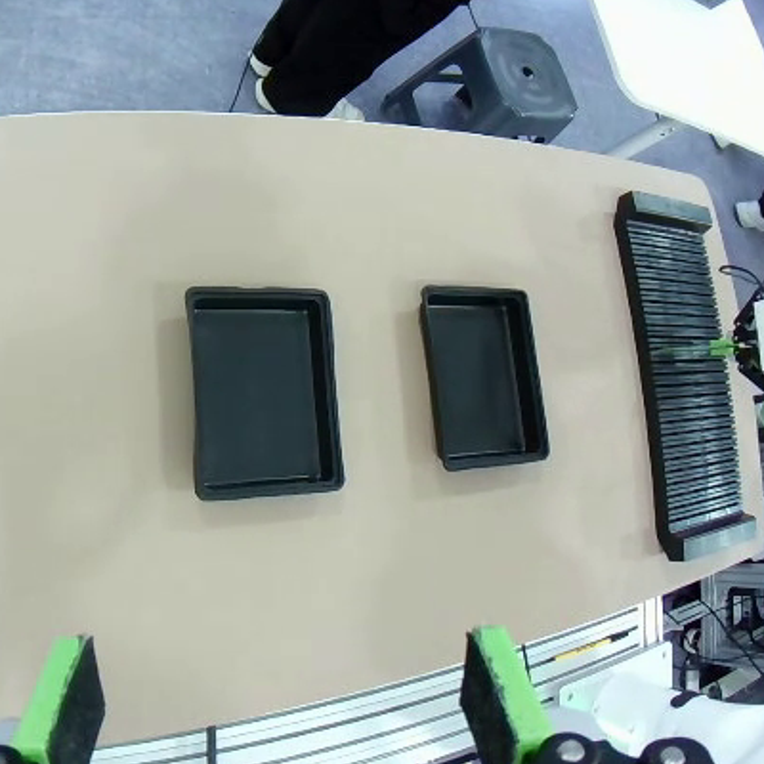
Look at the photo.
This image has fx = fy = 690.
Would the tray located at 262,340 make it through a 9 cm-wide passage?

no

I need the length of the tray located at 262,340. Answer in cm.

18.9

